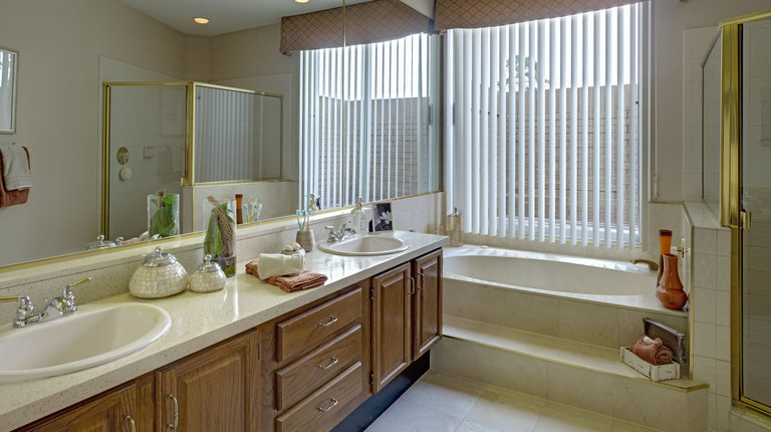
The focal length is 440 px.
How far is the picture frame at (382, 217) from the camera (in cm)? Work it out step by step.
Opposite edges: (383, 202), (383, 232)
Real size ≈ 17.8 cm
Size in pixels = 232 − 202 = 30 px
Distance from the camera = focal length × real size / size in pixels = 440 × 17.8 / 30 = 261.1 cm
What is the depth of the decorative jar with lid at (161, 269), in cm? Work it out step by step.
Opposite edges: (129, 279), (188, 279)
Real size ≈ 18.6 cm
Size in pixels = 188 − 129 = 59 px
Distance from the camera = focal length × real size / size in pixels = 440 × 18.6 / 59 = 138.7 cm
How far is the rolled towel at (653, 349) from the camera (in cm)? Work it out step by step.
Opposite edges: (637, 339), (670, 363)
Real size ≈ 20.3 cm
Size in pixels = √((670 − 637)² + (363 − 339)²) = 41 px
Distance from the camera = focal length × real size / size in pixels = 440 × 20.3 / 41 = 217.9 cm
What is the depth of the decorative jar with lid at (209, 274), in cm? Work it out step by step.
Opposite edges: (188, 278), (227, 278)
Real size ≈ 12.9 cm
Size in pixels = 227 − 188 = 39 px
Distance from the camera = focal length × real size / size in pixels = 440 × 12.9 / 39 = 145.5 cm
